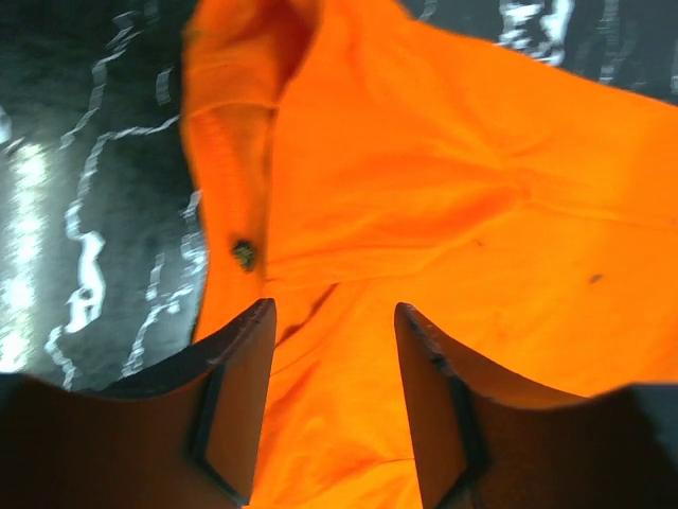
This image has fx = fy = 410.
The surface at (x=322, y=162) lies at roughly 9 inches from the camera.
The depth of the surface at (x=386, y=331) is 11 inches.
Weighing the surface at (x=33, y=163) against the surface at (x=131, y=379) for camera distance, the nearer is the surface at (x=131, y=379).
Looking through the camera, the surface at (x=407, y=317) is about 5 inches away.
